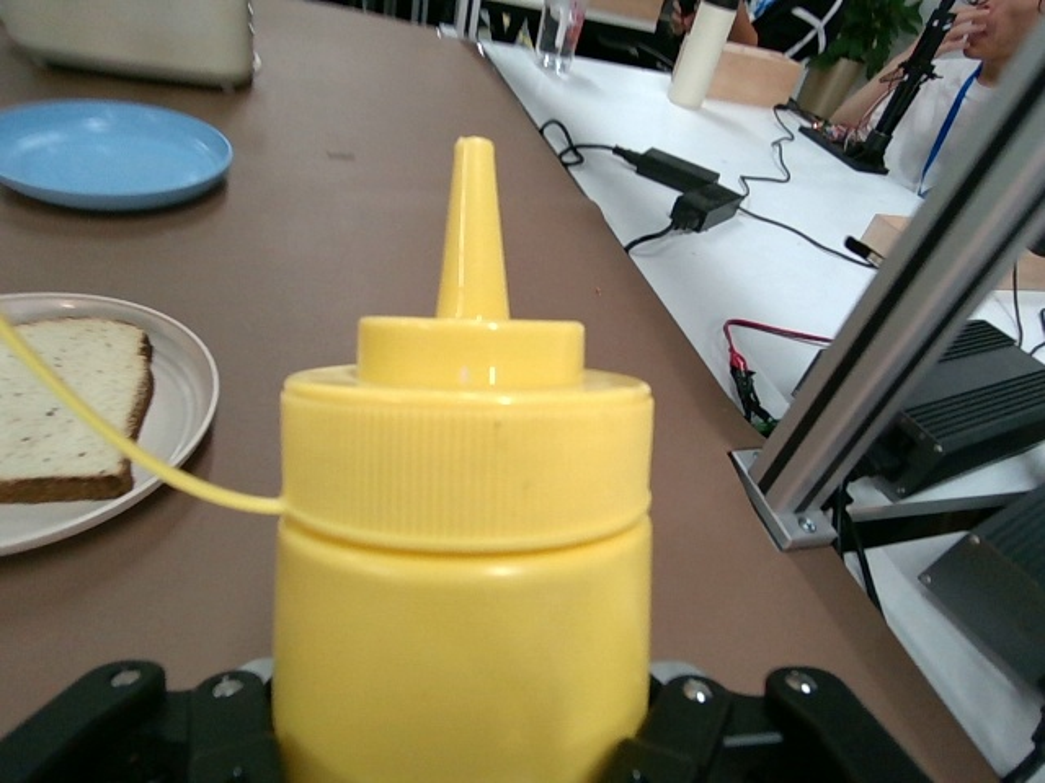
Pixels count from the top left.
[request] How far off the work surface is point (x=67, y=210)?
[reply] 0.0 cm.
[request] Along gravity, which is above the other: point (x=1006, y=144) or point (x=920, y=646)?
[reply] Point (x=1006, y=144).
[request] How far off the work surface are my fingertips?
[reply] 14.6 cm.
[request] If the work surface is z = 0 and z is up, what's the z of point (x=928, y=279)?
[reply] 18.5 cm.
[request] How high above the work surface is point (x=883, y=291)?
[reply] 16.6 cm.
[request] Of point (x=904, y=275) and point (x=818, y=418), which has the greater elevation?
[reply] Point (x=904, y=275).
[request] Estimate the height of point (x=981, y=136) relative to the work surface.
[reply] 24.7 cm.
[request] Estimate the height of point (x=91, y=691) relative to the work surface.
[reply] 18.8 cm.
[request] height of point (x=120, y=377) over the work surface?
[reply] 2.0 cm.
